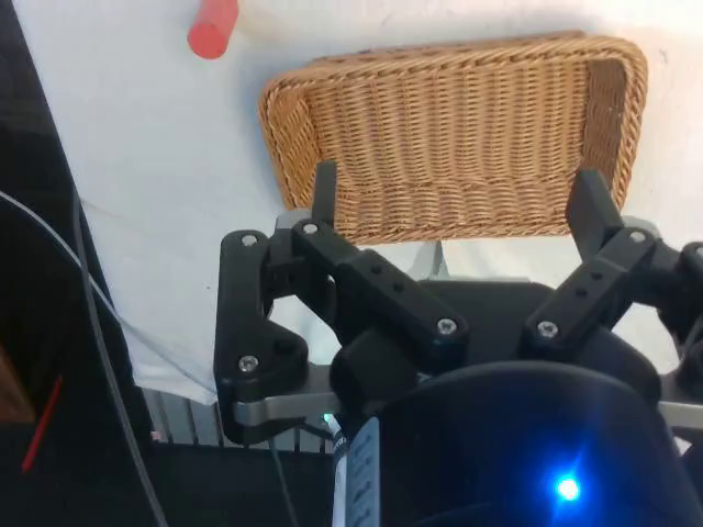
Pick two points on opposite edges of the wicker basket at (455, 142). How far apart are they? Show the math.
Physical size: about 29.6 cm
Edge pixels: (273, 160), (640, 126)
Size in pixels = sqrt((640 - 273)^2 + (160 - 126)^2) = 369 px
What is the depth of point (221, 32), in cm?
49.0
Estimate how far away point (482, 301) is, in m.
0.151
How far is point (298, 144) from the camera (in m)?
0.585
